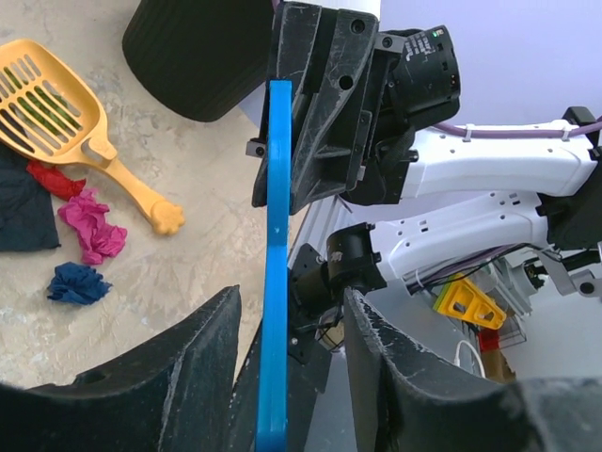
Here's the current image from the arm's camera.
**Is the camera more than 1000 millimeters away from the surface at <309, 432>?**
No.

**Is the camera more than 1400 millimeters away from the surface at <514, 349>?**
Yes.

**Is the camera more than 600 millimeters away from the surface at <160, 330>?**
No.

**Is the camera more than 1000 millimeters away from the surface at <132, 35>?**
No.

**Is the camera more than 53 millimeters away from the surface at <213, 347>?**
Yes.

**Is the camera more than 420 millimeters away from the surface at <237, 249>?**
Yes.

